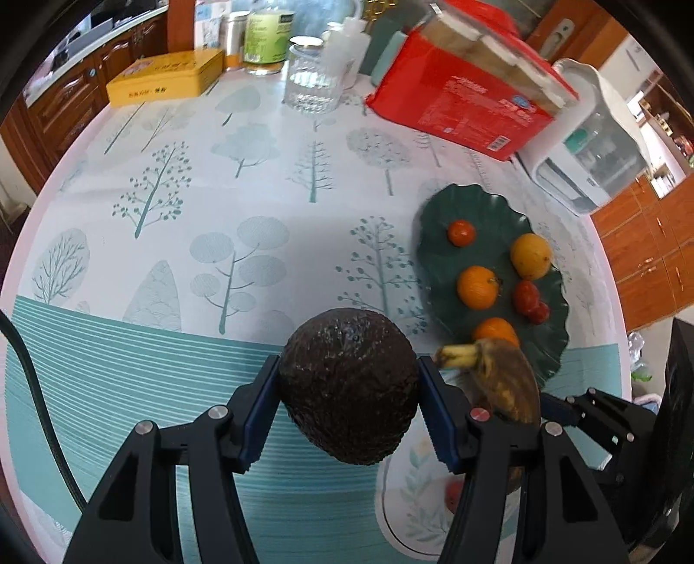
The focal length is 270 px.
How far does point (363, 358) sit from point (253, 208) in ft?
0.598

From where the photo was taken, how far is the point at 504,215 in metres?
0.292

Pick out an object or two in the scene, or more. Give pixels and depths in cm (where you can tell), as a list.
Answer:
- red box [469,100]: 26.5 cm
- dark avocado [349,384]: 9.3 cm
- glass [313,83]
- round table [182,182]: 20.9 cm
- yellow tin [167,77]

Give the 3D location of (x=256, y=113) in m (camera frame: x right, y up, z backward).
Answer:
(-0.113, 0.230, -0.269)

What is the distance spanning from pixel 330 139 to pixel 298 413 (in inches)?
11.53

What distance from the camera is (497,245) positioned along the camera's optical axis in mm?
281

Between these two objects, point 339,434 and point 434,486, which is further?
point 434,486

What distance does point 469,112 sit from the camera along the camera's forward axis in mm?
288

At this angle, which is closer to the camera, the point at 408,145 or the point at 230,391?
the point at 230,391

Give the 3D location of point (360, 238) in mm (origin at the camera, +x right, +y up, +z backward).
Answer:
(13, 50, -238)

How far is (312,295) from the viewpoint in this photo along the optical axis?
0.678 ft

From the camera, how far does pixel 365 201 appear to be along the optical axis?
25.5 centimetres

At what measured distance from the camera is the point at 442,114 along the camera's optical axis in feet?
0.986

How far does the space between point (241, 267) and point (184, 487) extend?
179mm

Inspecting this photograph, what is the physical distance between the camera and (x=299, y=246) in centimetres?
21.9

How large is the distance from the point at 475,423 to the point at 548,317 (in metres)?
0.288

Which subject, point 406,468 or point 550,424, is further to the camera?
point 406,468

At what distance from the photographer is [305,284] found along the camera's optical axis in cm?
20.8
